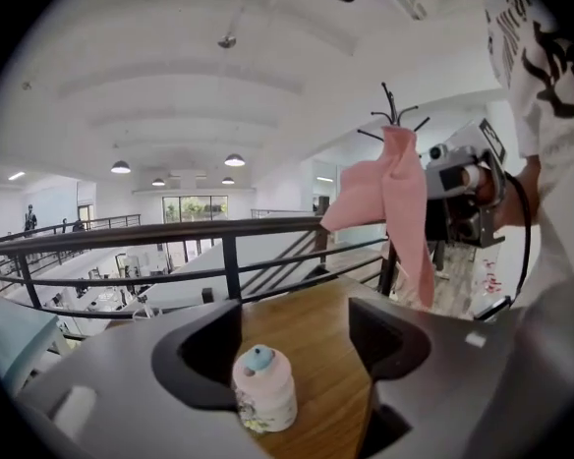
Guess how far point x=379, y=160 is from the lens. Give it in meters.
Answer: 0.13
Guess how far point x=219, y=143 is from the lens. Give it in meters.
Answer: 4.31
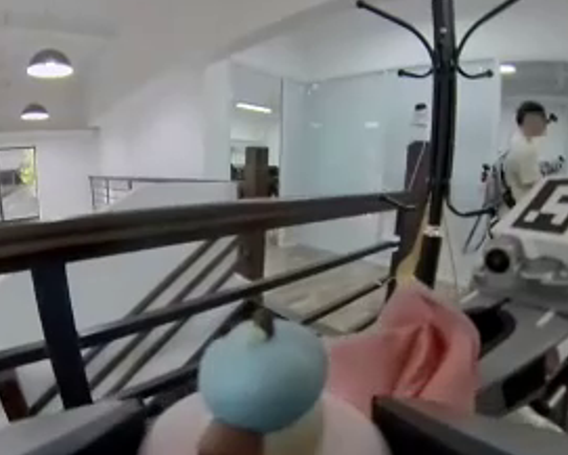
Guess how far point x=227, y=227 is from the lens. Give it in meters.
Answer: 0.70
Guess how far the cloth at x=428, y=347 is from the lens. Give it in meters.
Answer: 0.14
